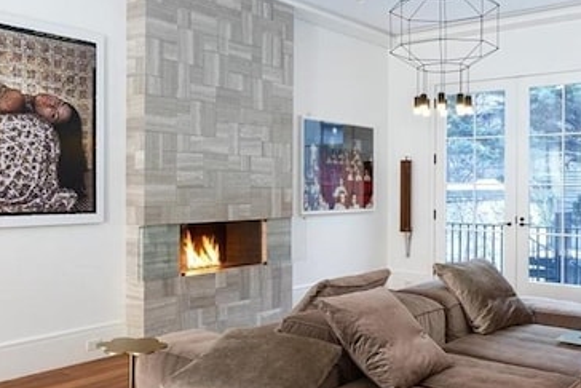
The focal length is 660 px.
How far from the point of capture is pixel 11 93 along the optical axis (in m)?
4.48

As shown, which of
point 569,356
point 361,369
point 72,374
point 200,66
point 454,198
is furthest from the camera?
point 454,198

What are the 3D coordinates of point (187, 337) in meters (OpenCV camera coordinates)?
(-0.56, 0.78, 3.54)

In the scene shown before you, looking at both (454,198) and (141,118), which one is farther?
(454,198)

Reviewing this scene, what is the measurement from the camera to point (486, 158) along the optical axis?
25.0ft

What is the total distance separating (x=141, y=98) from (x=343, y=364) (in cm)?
293

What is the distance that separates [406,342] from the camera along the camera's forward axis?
10.3ft

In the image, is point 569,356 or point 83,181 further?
point 83,181

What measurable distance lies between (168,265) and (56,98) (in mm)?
1549

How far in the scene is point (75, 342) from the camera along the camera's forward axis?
4.87m

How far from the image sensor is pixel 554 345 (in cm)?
388

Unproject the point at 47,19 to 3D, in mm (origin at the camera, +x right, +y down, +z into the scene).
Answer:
(-1716, -1221, 4736)

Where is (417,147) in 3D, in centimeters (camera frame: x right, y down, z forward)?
(157, -57, 819)

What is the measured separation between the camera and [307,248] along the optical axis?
709 centimetres

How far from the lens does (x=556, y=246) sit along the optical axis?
710cm

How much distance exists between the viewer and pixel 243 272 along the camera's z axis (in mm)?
6031

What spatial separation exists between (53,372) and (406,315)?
8.79 feet

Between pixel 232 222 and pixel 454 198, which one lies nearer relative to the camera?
pixel 232 222

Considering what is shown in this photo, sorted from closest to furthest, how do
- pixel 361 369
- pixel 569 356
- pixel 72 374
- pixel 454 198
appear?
pixel 361 369
pixel 569 356
pixel 72 374
pixel 454 198

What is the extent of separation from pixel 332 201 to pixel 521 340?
366cm

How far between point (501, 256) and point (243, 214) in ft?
10.5

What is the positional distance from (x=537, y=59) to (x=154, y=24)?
14.0 feet

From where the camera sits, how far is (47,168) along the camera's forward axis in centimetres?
468
